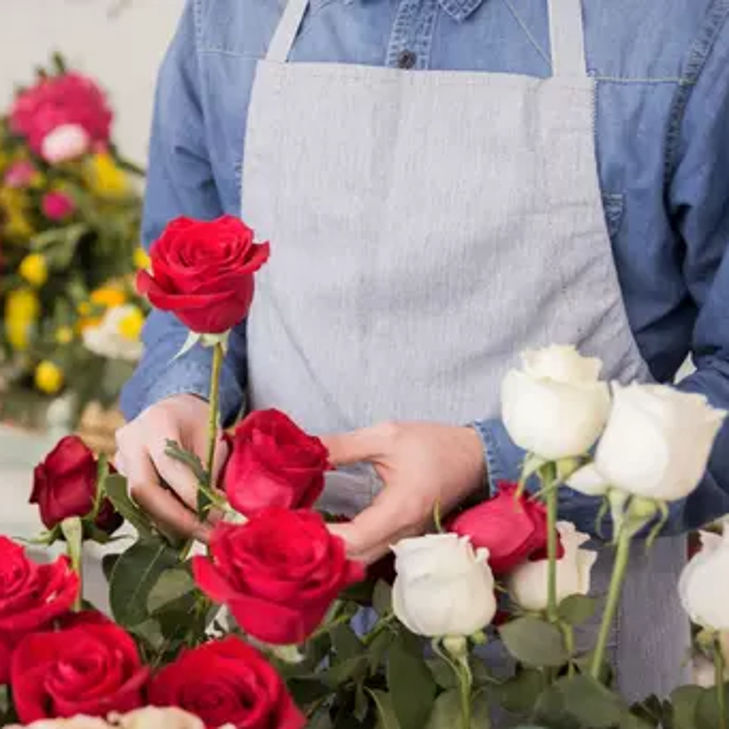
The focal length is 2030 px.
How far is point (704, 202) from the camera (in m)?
1.269
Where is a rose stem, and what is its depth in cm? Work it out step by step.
Location: (212, 422)
Endpoints: (204, 520), (219, 340)
Size in the image = sqrt((219 - 204)^2 + (520 - 340)^2) = 181 px
Real size ≈ 8.5 cm
Depth = focal length * real size / size in the image = 2030 * 8.5 / 181 = 95.3 cm
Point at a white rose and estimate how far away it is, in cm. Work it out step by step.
Location: (653, 443)
Endpoints: (576, 488), (725, 411)
Size in the image = sqrt((725 - 576)^2 + (488 - 411)^2) = 168 px
Real size ≈ 6.9 cm
Depth = focal length * real size / size in the image = 2030 * 6.9 / 168 = 83.4 cm
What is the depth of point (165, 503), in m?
1.033
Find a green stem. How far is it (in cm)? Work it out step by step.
Location: (612, 603)
Endpoints: (595, 678), (627, 529)
Size in the image = sqrt((627 - 595)^2 + (678 - 529)^2) = 152 px
Real size ≈ 6.7 cm
Depth = focal length * real size / size in the image = 2030 * 6.7 / 152 = 89.5 cm
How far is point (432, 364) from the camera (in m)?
1.360
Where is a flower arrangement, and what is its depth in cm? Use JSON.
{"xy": [26, 246], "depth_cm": 281.5}
